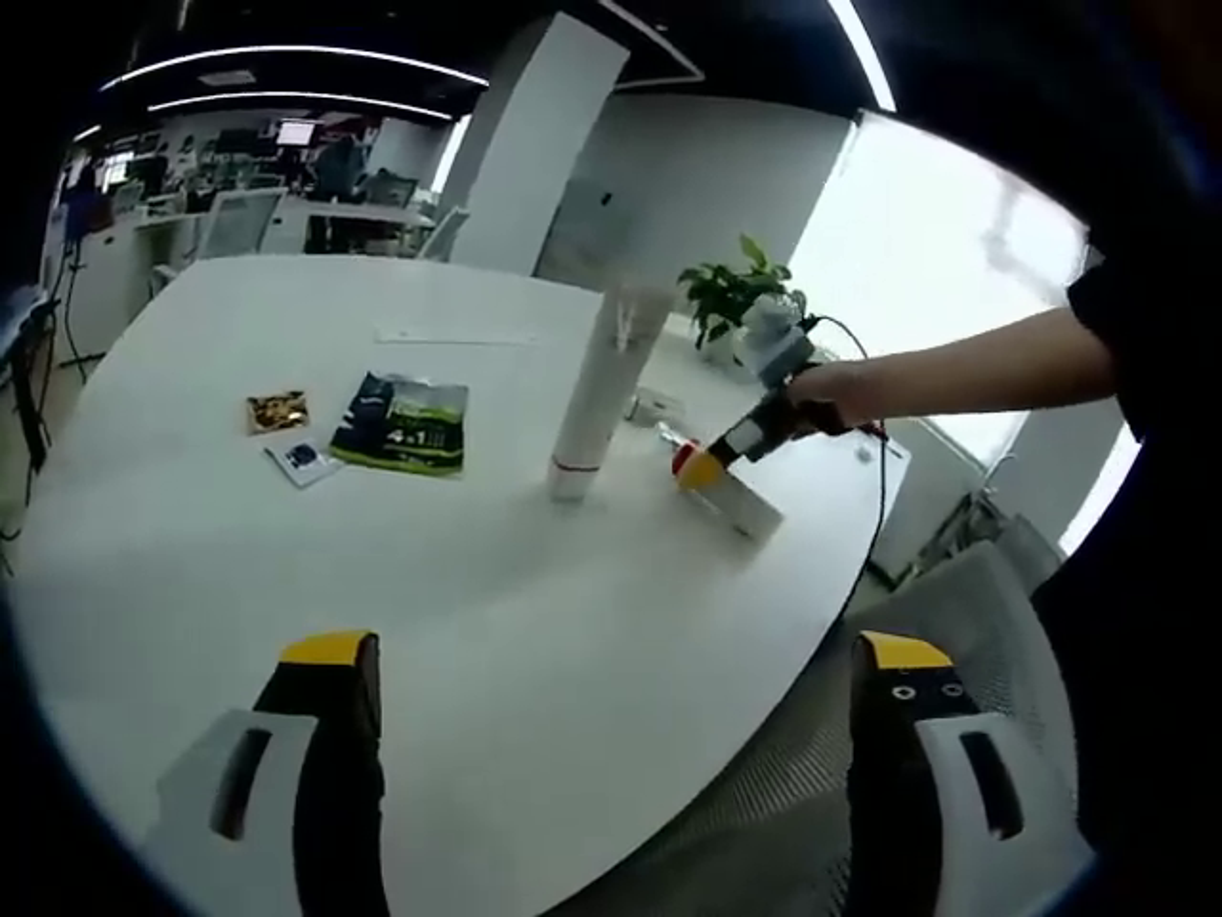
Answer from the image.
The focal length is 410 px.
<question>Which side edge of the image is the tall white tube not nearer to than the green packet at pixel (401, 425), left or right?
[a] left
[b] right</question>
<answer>a</answer>
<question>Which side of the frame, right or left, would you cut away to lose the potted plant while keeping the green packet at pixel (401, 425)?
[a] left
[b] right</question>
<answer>b</answer>
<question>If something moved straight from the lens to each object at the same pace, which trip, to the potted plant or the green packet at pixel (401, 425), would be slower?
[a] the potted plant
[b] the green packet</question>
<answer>a</answer>
